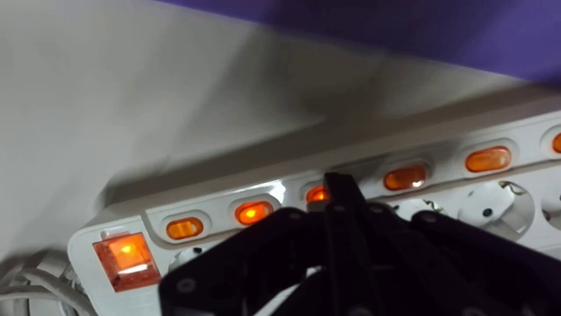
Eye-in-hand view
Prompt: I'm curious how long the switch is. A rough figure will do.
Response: around 23 mm

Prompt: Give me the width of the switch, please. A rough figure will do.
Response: Something like 12 mm.

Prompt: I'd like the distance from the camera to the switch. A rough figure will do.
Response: Maybe 169 mm.

